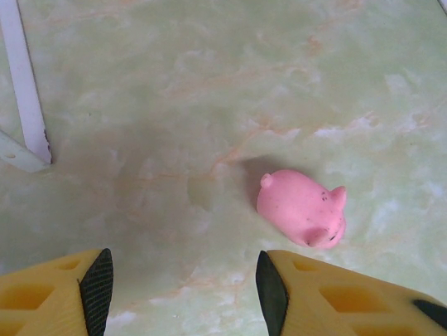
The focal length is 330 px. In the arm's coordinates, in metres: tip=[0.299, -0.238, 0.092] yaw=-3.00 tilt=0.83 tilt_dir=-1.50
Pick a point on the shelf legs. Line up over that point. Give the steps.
Shelf legs: pixel (18, 70)
Spot straight below the gripper: (175, 247)
Gap right in the picture ≈ -0.094 m
Gap up in the picture ≈ 0.096 m
Picture right, in the arm's axes = (cos(yaw), sin(yaw)) = (cos(-3.00), sin(-3.00)) = (-0.990, -0.141)
Picture up, in the arm's axes = (-sin(yaw), cos(yaw)) = (0.141, -0.990)
Move = gap right × picture right + gap up × picture up = -0.094 × (-0.990, -0.141) + 0.096 × (0.141, -0.990) = (0.107, -0.082) m
New position = tip + move = (0.299, -0.238) + (0.107, -0.082) = (0.406, -0.320) m
Distance to move = √(0.107² + (-0.082)²) = 0.135 m
Already lined up (within 0.02 m)? 0.135 ≥ 0.02, so no
